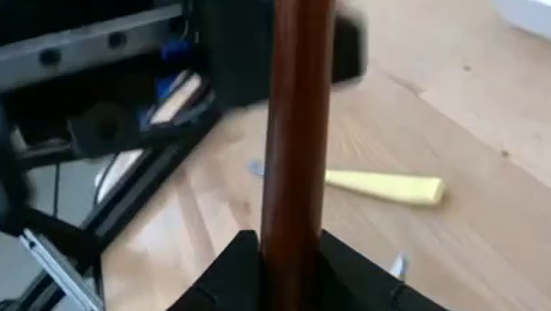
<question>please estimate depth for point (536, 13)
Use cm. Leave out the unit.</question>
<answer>30</answer>
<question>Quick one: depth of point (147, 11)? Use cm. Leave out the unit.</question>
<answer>14</answer>
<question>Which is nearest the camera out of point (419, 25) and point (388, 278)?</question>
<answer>point (388, 278)</answer>
